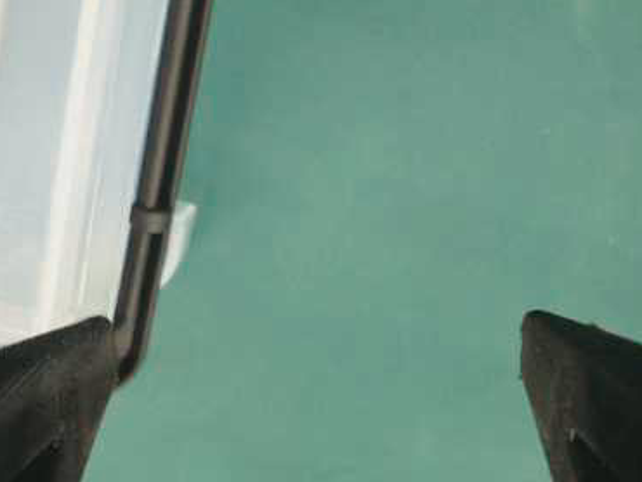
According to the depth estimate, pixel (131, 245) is 0.267m from the camera.
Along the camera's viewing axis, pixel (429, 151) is 0.354m out.
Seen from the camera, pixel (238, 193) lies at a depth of 0.368m.
